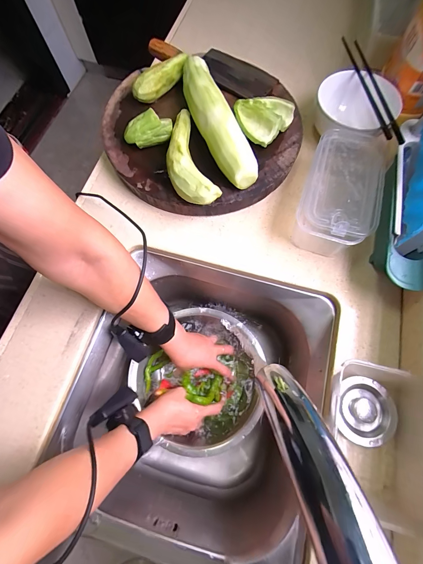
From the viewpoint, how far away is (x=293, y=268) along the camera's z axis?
0.435m

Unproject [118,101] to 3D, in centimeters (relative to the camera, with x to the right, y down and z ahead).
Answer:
(-18.4, -35.6, 50.6)

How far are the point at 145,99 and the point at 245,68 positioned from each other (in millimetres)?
231

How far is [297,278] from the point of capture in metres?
0.430

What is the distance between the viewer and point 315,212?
0.383m

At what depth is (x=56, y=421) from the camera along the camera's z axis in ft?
1.219

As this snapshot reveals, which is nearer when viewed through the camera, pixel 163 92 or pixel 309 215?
pixel 309 215

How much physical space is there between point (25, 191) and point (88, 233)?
7.1 centimetres

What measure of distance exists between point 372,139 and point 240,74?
296mm

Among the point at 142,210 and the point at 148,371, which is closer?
the point at 142,210

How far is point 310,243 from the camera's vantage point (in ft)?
1.462

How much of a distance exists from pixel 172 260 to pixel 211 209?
114mm

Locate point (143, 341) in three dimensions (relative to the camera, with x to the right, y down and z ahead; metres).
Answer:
(-0.111, 0.097, 0.423)

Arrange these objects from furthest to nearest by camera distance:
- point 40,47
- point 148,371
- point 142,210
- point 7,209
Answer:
point 40,47, point 148,371, point 142,210, point 7,209

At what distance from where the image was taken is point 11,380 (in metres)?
0.377

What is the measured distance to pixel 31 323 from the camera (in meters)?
0.405

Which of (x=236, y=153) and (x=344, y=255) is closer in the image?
(x=236, y=153)

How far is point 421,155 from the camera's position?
0.392m

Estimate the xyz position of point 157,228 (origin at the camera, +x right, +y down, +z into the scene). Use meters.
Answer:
(-0.097, -0.097, 0.462)

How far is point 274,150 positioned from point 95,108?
1828 millimetres

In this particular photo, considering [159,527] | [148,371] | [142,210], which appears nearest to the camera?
[159,527]

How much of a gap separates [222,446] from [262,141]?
0.548 m

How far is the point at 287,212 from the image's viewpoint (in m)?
0.467
